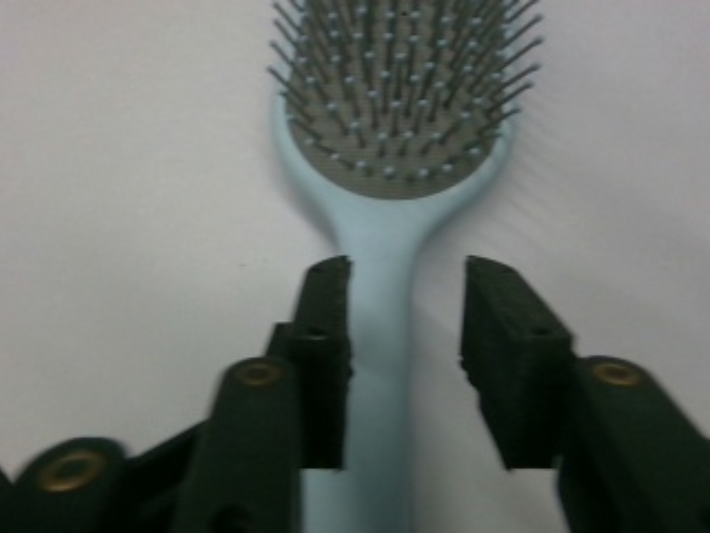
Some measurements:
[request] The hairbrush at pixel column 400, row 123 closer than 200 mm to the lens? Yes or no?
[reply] Yes.
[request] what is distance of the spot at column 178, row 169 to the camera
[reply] 155 mm.
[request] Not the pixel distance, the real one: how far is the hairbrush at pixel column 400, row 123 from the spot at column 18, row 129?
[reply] 126 mm.
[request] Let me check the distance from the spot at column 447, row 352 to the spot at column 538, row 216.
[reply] 51 mm.
